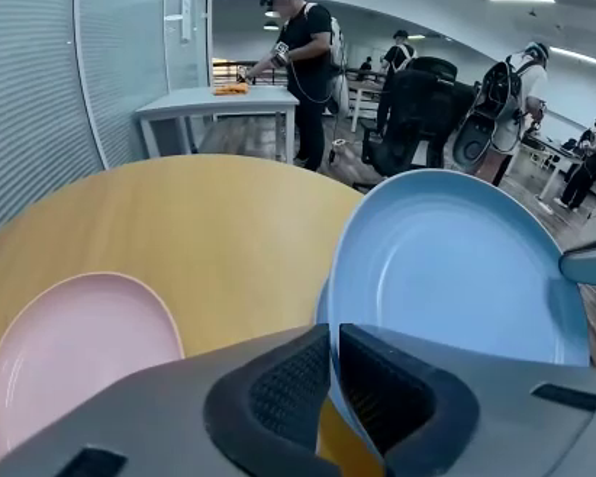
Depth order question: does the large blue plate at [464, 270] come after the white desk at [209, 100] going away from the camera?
No.

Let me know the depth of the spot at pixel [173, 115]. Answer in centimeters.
Close to 118.6 centimeters.

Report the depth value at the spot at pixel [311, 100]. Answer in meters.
About 1.516 meters.

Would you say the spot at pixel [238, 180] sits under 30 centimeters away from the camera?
No.

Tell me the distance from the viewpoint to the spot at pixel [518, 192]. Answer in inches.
Roughly 87.9 inches from the viewpoint.

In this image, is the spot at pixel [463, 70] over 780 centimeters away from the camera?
No.

